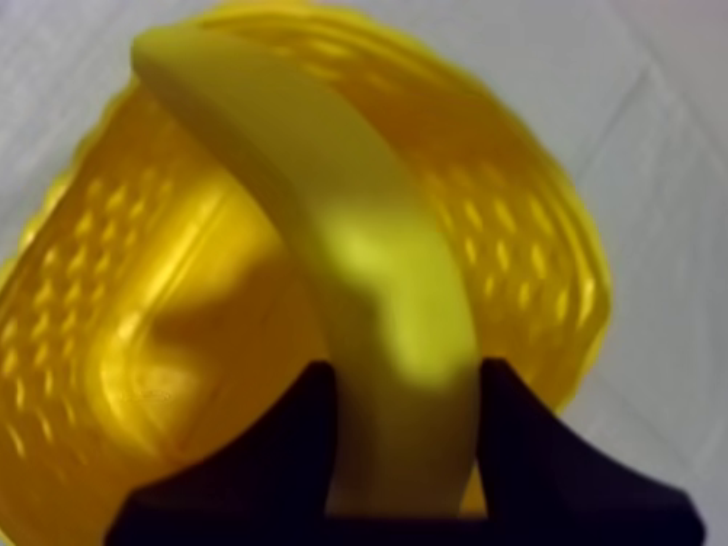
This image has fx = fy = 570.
- the spot at pixel x=320, y=41 camera distance: 163 millimeters.
- the banana near x=361, y=262 camera distance: 118 millimeters.
- the spot at pixel x=176, y=273 camera distance: 247 millimeters.
- the spot at pixel x=534, y=174 camera distance: 191 millimeters.
- the spot at pixel x=642, y=463 camera distance: 334 millimeters.
- the spot at pixel x=71, y=39 camera distance: 228 millimeters.
- the spot at pixel x=82, y=397 distance from viewpoint: 221 millimeters.
- range to the spot at pixel x=76, y=482: 193 millimeters.
